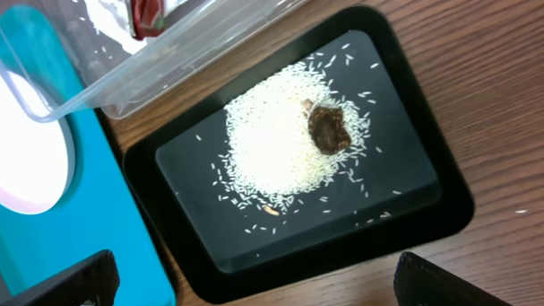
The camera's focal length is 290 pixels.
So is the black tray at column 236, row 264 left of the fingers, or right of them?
left
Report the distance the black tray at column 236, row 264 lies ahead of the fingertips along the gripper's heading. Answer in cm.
18.1
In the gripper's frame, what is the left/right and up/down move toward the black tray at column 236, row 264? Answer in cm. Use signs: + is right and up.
(-2.2, -17.4)
